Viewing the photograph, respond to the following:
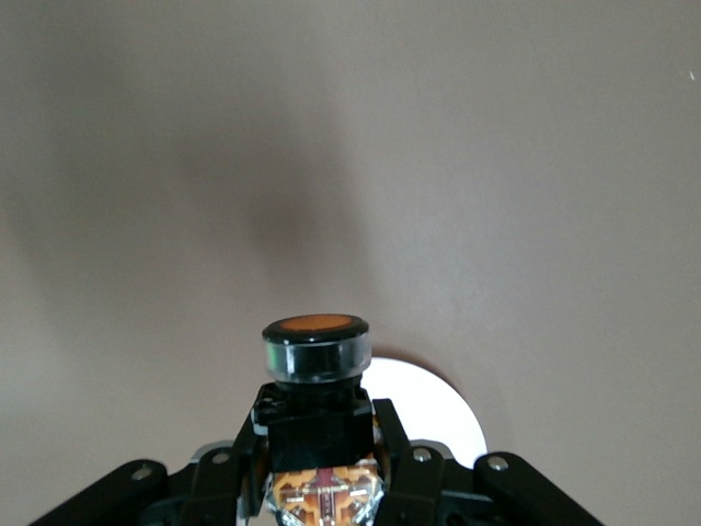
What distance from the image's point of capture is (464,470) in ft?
0.369

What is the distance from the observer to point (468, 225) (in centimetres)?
33.5

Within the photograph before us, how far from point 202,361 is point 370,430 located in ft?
0.883

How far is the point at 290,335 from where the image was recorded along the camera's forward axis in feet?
0.408

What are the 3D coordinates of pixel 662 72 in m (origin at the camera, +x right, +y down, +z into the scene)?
(0.232, -0.144, 0.315)

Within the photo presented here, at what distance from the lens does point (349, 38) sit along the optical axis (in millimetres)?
321

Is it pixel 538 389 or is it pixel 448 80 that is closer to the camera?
pixel 448 80

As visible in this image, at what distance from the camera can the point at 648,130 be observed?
1.052 feet

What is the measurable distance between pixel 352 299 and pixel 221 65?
0.210m

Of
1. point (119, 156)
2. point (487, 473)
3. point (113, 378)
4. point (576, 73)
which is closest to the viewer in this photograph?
point (487, 473)

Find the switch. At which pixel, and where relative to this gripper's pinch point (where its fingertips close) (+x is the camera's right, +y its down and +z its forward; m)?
[317, 367], offset (0.001, -0.031, -0.043)

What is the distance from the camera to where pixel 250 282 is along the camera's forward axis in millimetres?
347

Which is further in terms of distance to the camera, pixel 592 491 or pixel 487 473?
pixel 592 491

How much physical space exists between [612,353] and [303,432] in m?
0.319

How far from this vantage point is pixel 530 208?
1.087 feet

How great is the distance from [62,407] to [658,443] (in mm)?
510

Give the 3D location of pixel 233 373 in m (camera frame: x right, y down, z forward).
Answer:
(-0.101, 0.092, 0.357)

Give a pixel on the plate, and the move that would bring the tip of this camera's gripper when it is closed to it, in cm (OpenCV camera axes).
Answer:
[438,411], offset (8.1, 6.1, 18.4)

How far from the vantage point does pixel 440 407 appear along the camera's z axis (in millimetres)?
347
